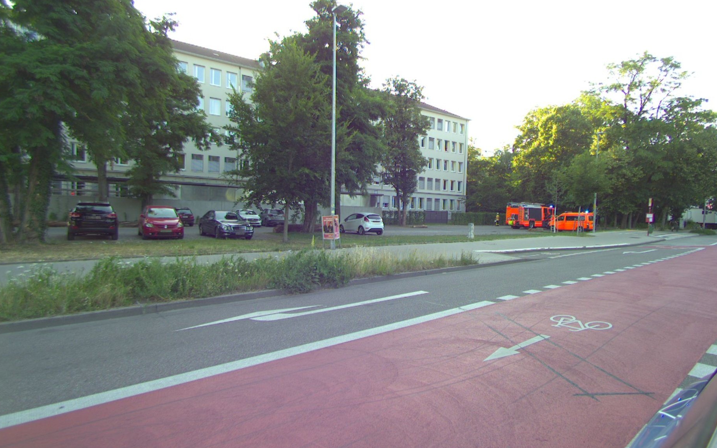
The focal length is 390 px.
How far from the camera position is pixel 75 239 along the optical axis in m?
16.5

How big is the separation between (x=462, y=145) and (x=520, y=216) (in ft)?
78.7

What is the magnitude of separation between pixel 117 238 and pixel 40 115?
7498 mm

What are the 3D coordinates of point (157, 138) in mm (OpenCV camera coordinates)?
(-16076, -6610, 30928)

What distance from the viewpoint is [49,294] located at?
5940 mm

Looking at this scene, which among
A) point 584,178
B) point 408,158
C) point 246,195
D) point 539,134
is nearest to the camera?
point 246,195

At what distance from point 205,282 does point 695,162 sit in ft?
184

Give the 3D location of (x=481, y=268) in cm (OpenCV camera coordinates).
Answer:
(370, 130, 1165)

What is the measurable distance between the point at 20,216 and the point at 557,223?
1649 inches

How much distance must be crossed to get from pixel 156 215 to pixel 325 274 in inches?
623

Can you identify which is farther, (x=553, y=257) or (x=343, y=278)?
(x=553, y=257)

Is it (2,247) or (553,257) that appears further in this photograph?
(553,257)

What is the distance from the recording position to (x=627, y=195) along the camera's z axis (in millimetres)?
47174

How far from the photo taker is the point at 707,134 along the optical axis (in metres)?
44.1

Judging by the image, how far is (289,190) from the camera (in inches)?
639

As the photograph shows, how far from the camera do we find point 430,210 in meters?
51.3

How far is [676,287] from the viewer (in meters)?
8.58

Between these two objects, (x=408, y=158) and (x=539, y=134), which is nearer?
(x=408, y=158)

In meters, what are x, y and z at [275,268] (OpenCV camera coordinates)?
(-1.80, 0.94, 8.43)

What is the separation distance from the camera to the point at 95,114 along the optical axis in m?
12.8

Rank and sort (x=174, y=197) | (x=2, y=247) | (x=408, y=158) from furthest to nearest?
(x=408, y=158), (x=174, y=197), (x=2, y=247)

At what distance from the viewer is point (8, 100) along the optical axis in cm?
1043

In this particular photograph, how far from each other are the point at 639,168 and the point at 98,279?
52993 millimetres
